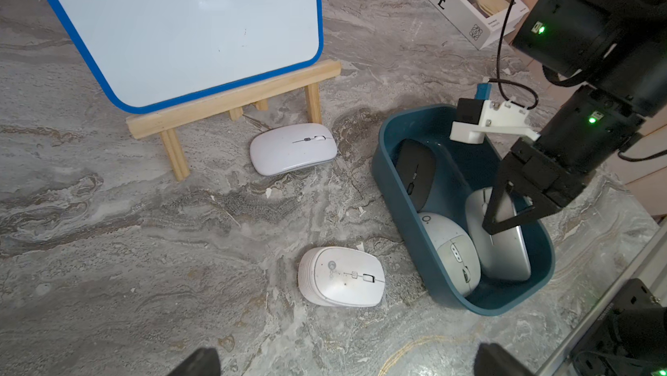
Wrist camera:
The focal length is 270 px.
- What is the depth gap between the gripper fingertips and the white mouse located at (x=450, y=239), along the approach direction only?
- 0.206 m more.
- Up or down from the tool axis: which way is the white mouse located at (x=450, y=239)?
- The gripper should go down.
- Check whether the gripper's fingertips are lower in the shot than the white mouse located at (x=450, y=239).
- Yes.
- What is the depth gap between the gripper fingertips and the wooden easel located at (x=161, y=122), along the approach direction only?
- 0.182 m more.
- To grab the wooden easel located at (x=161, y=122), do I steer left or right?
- I'm going with left.
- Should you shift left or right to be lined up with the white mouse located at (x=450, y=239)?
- right
